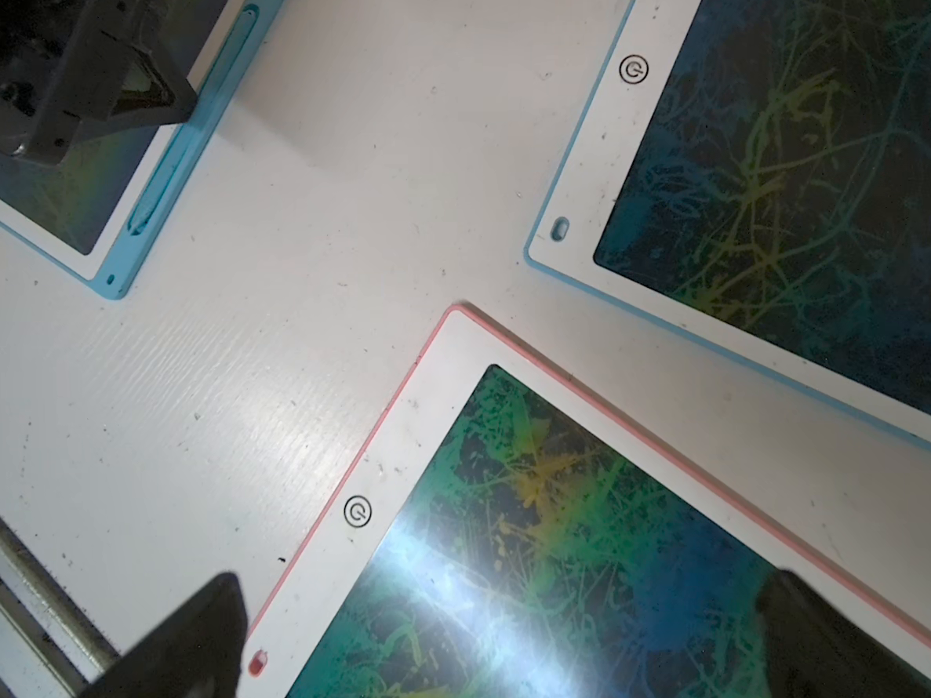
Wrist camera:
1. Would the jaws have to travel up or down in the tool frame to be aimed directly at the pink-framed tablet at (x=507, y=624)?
Move the gripper down.
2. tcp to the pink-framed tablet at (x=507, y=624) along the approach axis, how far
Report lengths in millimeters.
Around 77 millimeters to go.
